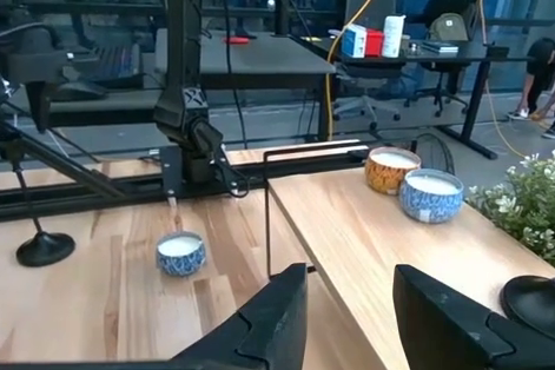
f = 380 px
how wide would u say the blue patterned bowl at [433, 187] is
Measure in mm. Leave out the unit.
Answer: 60
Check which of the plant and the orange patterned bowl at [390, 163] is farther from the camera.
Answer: orange patterned bowl
